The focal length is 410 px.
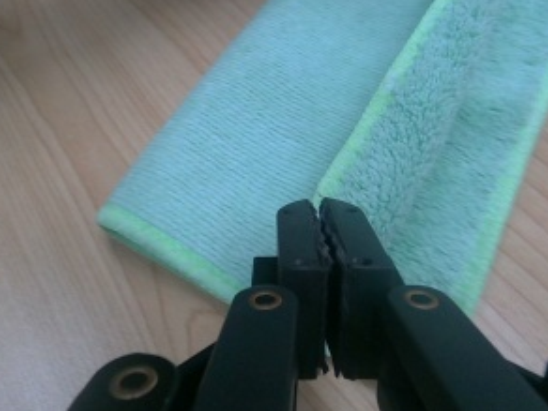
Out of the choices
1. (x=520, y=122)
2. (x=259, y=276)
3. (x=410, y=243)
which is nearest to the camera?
(x=259, y=276)

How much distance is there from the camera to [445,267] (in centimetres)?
11.8

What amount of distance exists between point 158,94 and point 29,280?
3.51 inches

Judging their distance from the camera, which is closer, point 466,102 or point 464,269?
point 464,269

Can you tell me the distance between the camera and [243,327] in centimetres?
6.3

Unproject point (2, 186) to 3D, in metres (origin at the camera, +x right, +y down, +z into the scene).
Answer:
(-0.107, -0.007, 0.162)

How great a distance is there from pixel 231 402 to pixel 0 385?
11.7cm

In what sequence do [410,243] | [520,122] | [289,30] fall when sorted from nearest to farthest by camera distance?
[410,243]
[520,122]
[289,30]

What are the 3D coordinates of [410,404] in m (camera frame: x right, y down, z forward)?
(0.021, 0.031, 0.062)

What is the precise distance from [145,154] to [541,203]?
146 mm

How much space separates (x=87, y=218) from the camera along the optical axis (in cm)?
15.2

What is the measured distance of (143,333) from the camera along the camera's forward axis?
0.13 m

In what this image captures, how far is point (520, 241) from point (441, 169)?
0.118ft

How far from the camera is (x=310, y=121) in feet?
0.54

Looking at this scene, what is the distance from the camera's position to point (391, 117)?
140mm

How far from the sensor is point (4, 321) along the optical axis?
0.449 feet

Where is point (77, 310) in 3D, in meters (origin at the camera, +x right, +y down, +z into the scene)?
(-0.066, 0.035, 0.137)

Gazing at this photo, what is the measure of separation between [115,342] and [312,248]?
3.30 inches

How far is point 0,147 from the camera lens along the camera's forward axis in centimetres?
17.1

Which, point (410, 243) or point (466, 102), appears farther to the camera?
point (466, 102)

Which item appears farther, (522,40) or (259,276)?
(522,40)

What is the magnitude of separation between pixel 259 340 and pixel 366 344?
0.03 m

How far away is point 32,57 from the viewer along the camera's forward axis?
194 millimetres
